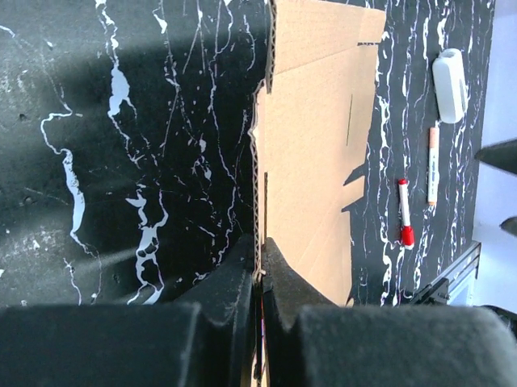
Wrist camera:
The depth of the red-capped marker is 50.8 centimetres.
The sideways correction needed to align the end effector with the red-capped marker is 21.4 centimetres right.
